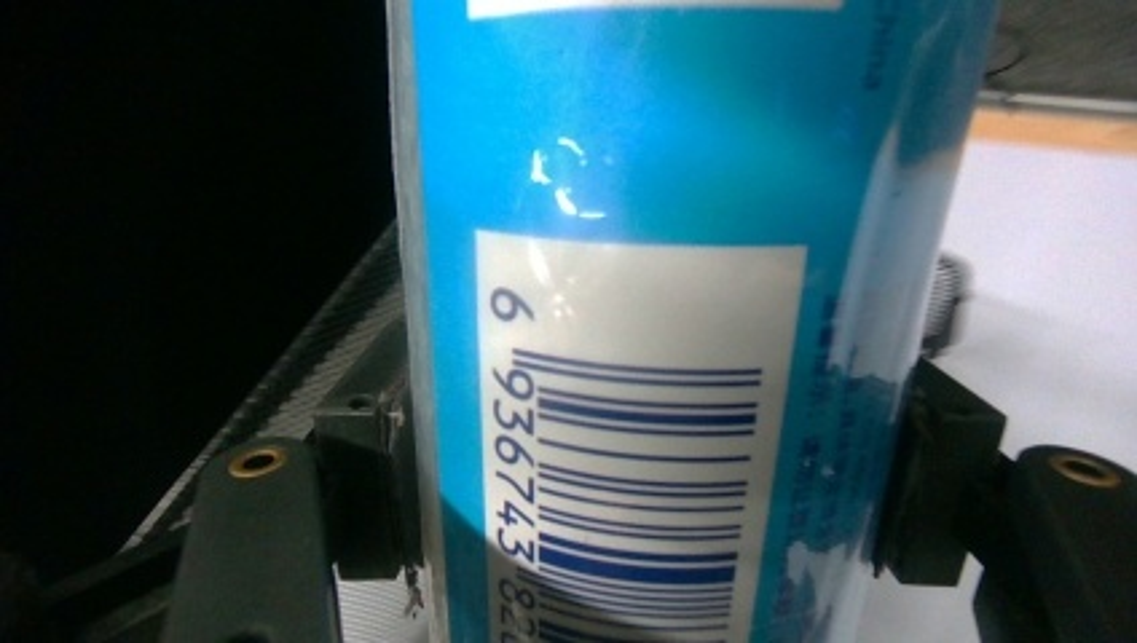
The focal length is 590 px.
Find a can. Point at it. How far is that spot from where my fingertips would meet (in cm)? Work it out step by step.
Where the fingertips would meet: pixel (613, 355), depth ≈ 11.2 cm
Can: pixel (677, 159), depth ≈ 4.8 cm
Ahead = object depth - fingertip depth = 4.8 - 11.2 = -6.4 cm
Right of the fingertips ≈ 0.0 cm
Down from the fingertips ≈ -2.0 cm
Straight-line distance = sqrt(ahead^2 + right^2 + down^2) = sqrt((-6.4)^2 + 0.0^2 + (-2.0)^2) = 6.7 cm
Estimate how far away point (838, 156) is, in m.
0.049
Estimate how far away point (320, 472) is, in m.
0.074
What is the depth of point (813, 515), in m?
0.063
